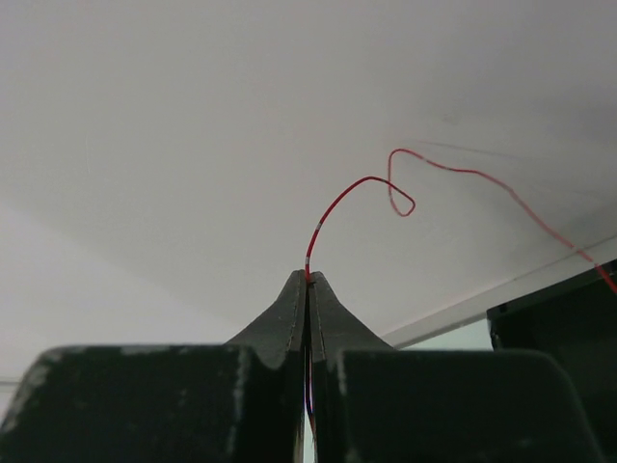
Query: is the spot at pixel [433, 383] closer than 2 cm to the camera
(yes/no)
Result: No
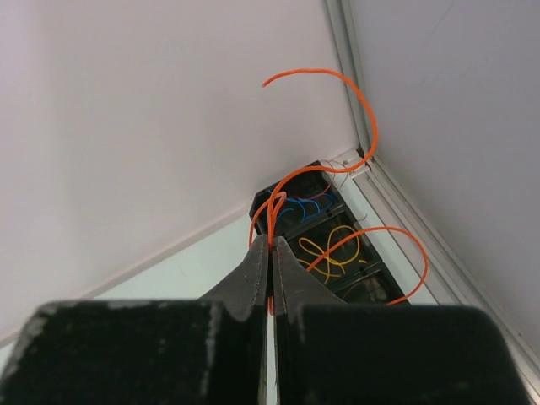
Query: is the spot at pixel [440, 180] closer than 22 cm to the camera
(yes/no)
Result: No
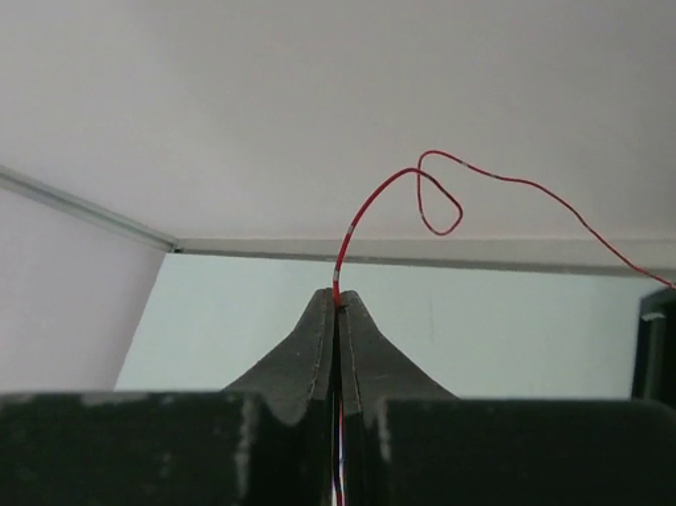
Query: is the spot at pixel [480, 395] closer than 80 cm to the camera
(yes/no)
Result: Yes
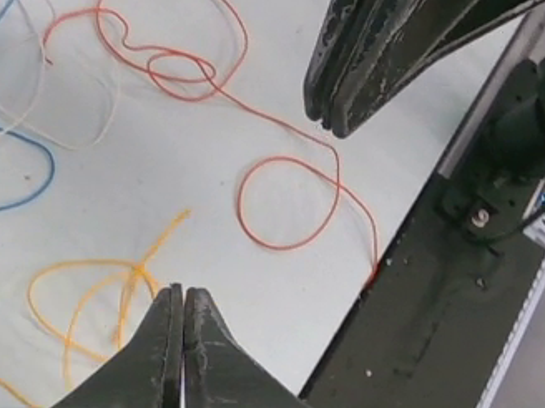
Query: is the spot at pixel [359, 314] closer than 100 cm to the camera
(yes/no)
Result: Yes
